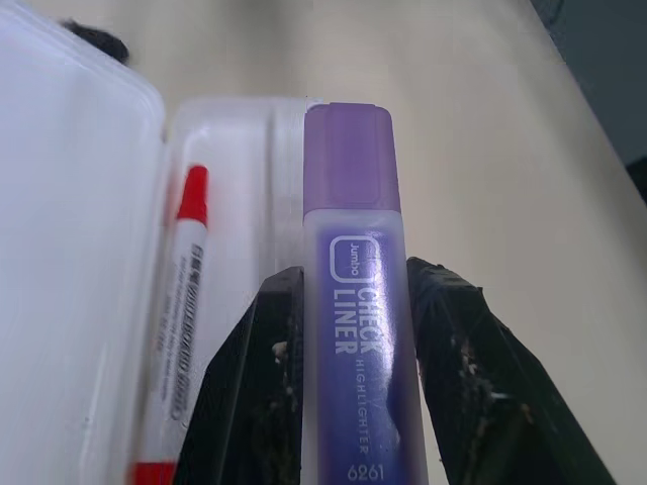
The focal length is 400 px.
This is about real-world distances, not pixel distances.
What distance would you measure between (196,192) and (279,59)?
0.12 meters

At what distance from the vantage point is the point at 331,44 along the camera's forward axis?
0.26 m

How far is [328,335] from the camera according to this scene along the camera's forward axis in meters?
0.08

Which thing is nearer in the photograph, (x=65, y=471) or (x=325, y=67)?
(x=65, y=471)

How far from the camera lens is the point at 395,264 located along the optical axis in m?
0.09

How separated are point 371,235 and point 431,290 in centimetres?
1.9

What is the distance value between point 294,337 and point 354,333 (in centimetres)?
1.5

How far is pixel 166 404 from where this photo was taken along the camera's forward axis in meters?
0.14

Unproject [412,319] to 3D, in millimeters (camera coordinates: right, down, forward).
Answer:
(20, 17, 90)

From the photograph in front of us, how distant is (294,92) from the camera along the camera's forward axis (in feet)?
0.77

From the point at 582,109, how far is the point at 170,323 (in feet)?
0.89

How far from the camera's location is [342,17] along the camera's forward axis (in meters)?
0.28

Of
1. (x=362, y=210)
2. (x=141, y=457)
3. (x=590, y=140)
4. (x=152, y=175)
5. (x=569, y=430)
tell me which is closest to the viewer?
(x=569, y=430)

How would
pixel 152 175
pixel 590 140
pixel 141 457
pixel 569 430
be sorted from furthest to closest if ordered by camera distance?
pixel 590 140 > pixel 152 175 > pixel 141 457 > pixel 569 430

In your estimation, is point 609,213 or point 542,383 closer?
point 542,383

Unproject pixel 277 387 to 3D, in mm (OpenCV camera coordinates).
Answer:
(-7, 22, 61)

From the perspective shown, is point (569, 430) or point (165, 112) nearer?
point (569, 430)

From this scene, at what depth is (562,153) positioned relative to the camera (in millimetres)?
231

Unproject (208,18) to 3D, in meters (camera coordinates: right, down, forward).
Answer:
(-0.075, -0.149, 0.264)

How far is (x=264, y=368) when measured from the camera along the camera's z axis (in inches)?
2.54

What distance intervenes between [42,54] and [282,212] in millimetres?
114

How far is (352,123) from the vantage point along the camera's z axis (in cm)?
10.5
